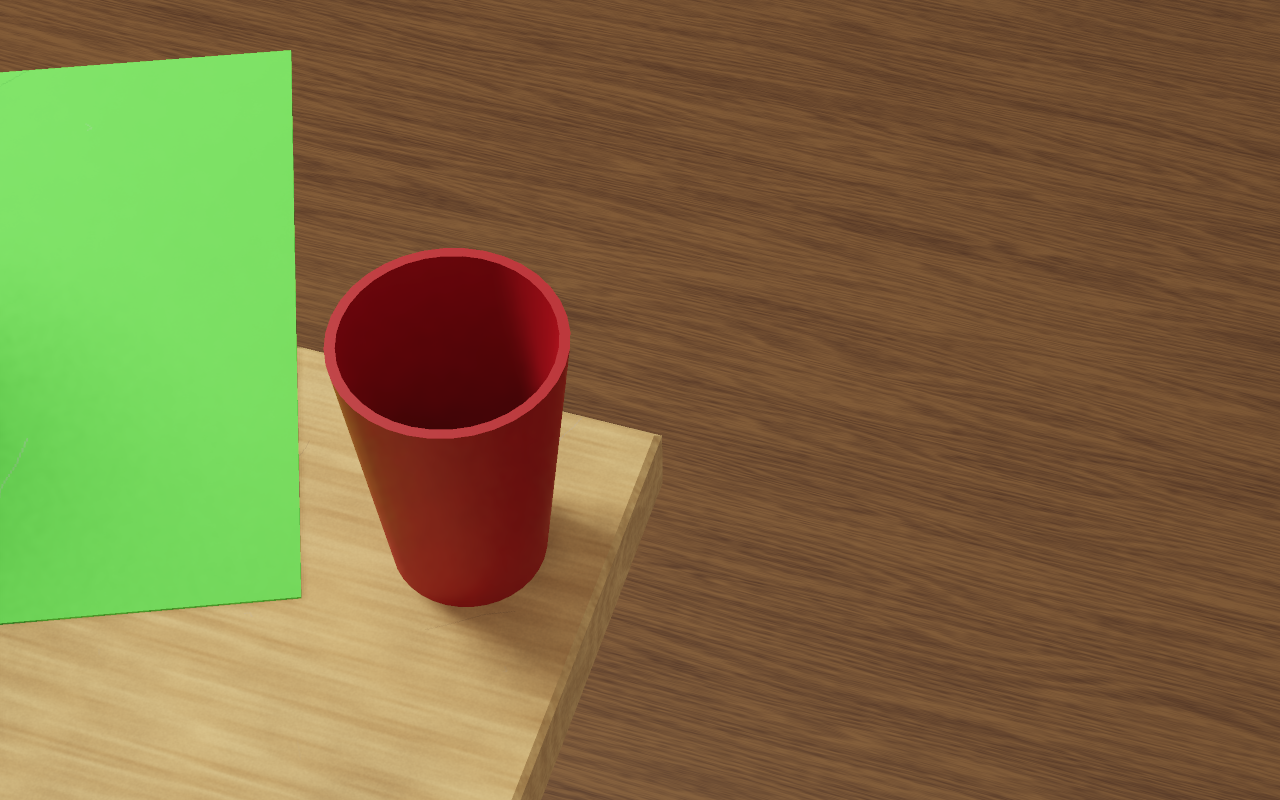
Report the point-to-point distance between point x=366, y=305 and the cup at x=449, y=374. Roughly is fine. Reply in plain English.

It comes to 0.05 metres.

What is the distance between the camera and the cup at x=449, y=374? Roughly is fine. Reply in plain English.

Estimated at 0.73 metres.

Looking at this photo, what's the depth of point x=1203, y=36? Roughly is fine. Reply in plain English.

1.79 metres.

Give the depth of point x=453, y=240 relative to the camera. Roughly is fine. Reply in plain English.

I'd say 1.68 metres.

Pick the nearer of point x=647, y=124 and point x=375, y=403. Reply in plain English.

Point x=375, y=403 is nearer.

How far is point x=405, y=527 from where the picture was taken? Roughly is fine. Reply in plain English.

I'd say 0.71 metres.

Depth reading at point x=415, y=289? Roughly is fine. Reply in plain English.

I'd say 0.70 metres.

